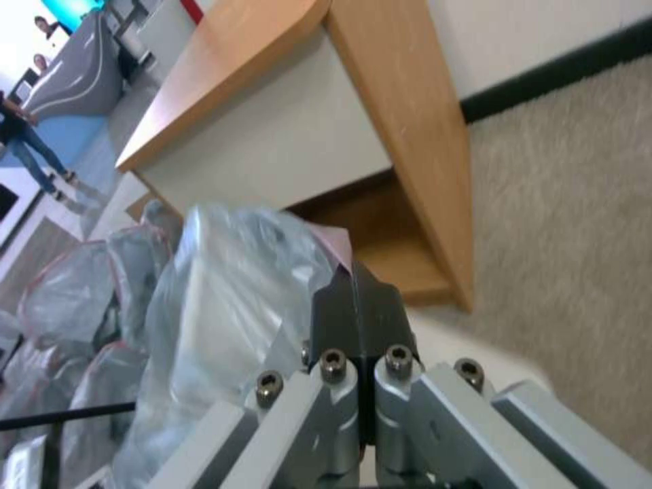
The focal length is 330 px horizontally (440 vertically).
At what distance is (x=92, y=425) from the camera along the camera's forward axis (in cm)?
82.6

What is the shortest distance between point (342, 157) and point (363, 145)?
0.033 m

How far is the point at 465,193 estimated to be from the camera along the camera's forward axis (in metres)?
0.619

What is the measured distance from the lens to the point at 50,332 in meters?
0.996

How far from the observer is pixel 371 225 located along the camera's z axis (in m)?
0.681

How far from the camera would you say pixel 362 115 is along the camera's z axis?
35.5 centimetres

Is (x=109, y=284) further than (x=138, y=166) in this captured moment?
Yes

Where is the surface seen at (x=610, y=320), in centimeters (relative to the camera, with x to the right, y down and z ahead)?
(38.9, 7.9, 45.2)

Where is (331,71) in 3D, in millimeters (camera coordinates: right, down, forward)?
(3, -128, 326)

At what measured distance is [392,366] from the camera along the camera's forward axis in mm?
91

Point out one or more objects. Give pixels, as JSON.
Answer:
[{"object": "garbage bag", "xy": [231, 284]}]

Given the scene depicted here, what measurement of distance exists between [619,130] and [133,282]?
1117 mm

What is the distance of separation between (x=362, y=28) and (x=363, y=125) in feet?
0.238

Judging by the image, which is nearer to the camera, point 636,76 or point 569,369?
point 569,369

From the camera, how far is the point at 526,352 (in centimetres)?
49.3

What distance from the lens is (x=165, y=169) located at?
0.480 metres

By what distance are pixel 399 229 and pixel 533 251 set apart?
0.738ft

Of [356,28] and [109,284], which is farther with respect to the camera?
[109,284]
